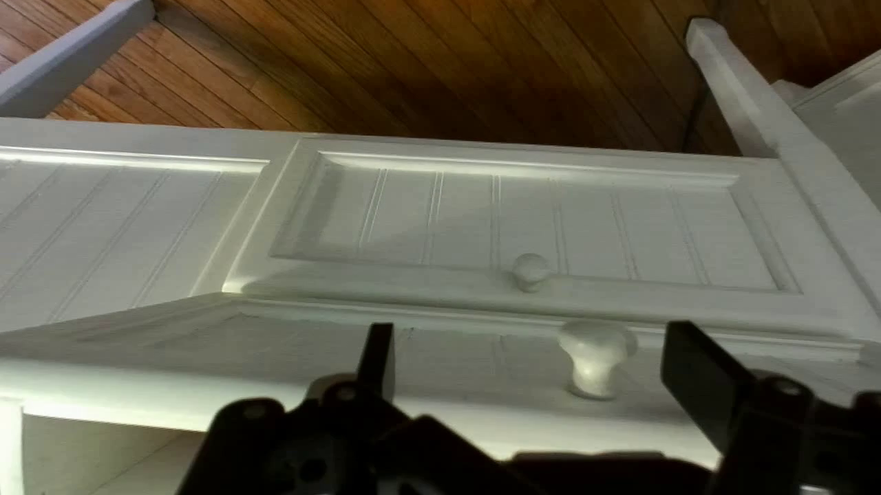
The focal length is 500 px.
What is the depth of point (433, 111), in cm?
95.4
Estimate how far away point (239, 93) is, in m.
0.938
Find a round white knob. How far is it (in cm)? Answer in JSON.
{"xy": [531, 265], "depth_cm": 35.4}
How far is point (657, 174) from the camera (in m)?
0.430
